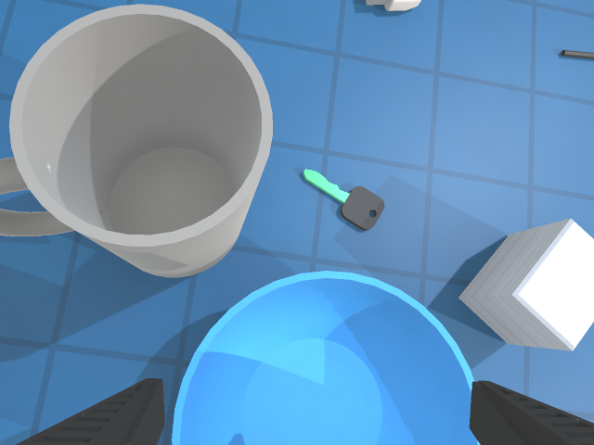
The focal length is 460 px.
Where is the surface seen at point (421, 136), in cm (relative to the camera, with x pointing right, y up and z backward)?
(6.8, 4.7, -26.0)

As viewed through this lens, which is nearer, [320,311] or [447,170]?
[320,311]

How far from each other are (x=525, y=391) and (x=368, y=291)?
109 mm

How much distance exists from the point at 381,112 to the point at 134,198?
140 millimetres

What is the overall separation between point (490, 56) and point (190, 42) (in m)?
0.20

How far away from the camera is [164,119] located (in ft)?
0.64

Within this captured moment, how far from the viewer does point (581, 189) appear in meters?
0.27

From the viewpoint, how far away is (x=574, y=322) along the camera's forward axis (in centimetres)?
20.4

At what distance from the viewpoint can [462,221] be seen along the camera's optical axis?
255mm

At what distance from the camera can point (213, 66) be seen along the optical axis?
0.14m

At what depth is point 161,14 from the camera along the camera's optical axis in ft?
0.42

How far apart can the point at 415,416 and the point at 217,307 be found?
0.10 meters

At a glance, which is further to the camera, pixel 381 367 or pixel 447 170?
pixel 447 170

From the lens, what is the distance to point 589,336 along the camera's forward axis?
0.26 metres

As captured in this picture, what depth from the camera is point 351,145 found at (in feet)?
0.82

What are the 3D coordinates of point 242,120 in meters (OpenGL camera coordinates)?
(-0.019, 0.035, -0.157)

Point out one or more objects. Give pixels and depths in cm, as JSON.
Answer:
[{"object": "key", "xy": [351, 201], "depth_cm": 24.1}, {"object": "bowl", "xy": [326, 370], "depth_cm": 22.3}, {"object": "mug", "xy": [131, 141], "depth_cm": 20.4}, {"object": "block", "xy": [545, 286], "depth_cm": 20.5}]
